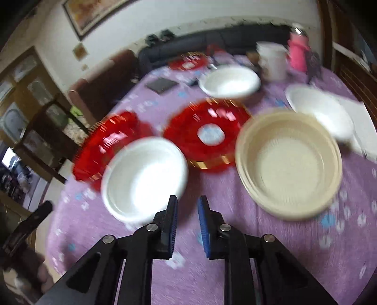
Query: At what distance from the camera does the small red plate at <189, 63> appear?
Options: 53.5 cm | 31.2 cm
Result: 53.5 cm
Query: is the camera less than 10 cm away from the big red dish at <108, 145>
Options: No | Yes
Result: No
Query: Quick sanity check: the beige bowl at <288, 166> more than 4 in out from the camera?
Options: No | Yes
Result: Yes
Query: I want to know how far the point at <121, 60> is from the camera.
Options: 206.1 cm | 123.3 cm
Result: 123.3 cm
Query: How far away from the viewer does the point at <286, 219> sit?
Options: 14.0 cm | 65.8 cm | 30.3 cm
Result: 14.0 cm
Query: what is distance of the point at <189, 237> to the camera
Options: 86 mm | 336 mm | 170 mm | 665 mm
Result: 170 mm
